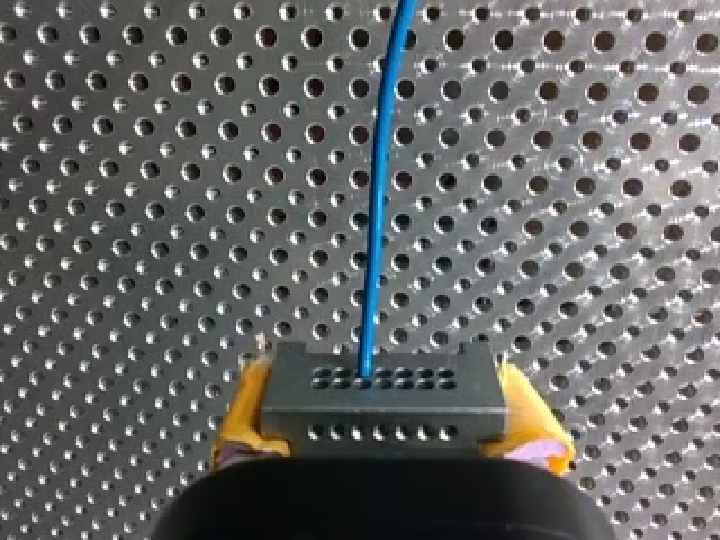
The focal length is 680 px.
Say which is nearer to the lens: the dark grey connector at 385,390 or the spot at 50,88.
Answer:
The dark grey connector at 385,390 sits closer.
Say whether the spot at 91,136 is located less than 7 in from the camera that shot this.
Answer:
No
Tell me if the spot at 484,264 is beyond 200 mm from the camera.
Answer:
Yes
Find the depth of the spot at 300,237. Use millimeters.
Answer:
Its depth is about 330 mm.
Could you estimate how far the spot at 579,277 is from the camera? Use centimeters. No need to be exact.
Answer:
Looks like 31 cm.
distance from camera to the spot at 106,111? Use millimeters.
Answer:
Roughly 317 mm from the viewpoint.
